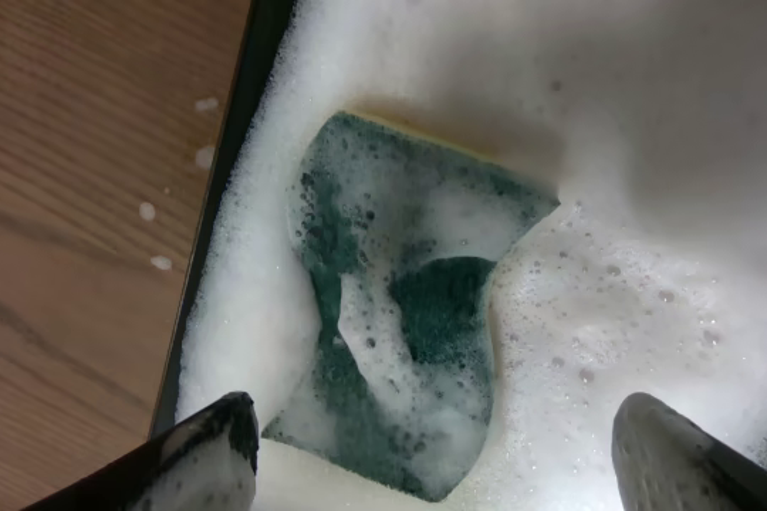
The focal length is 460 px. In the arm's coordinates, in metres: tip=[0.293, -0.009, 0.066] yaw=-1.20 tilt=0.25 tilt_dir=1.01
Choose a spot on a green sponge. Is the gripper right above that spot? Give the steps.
Green sponge: pixel (406, 327)
Where the gripper would land: (458, 328)
Error right in the picture ≈ -0.016 m
Error up in the picture ≈ 0.001 m
Picture right, in the arm's axes = (cos(yaw), sin(yaw)) = (cos(-1.20), sin(-1.20)) = (0.362, -0.932)
Picture up, in the arm's axes = (-sin(yaw), cos(yaw)) = (0.932, 0.362)
Move = error right × picture right + error up × picture up = -0.016 × (0.362, -0.932) + 0.001 × (0.932, 0.362) = (-0.005, 0.015) m
New position = tip + move = (0.293, -0.009) + (-0.005, 0.015) = (0.288, 0.006) m
Distance to move = √((-0.005)² + 0.015²) = 0.016 m
Lined up (within 0.02 m)? 0.016 < 0.02, so yes
